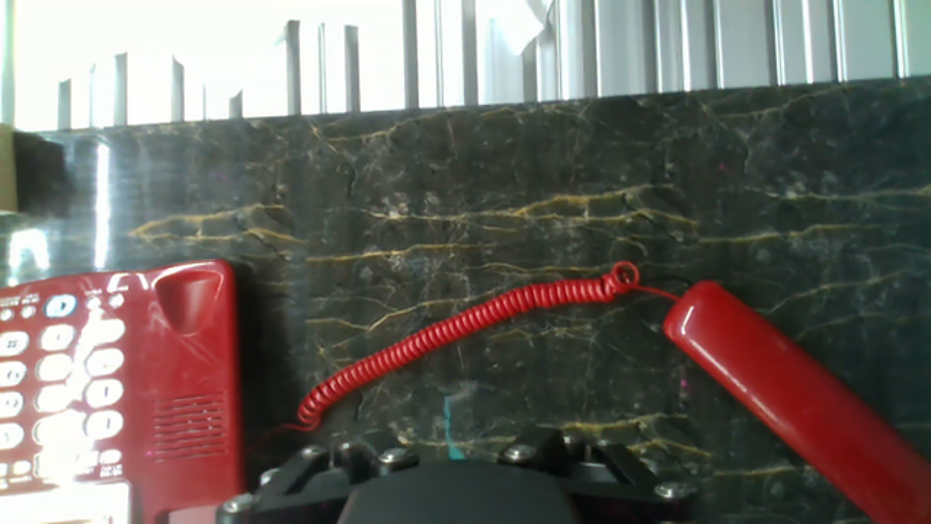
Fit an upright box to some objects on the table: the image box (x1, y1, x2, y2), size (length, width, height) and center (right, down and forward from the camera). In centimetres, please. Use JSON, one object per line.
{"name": "red coiled cord", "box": [298, 261, 678, 431], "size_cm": [24.7, 3.8, 2.5], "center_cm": [0.7, 4.8, 41.8]}

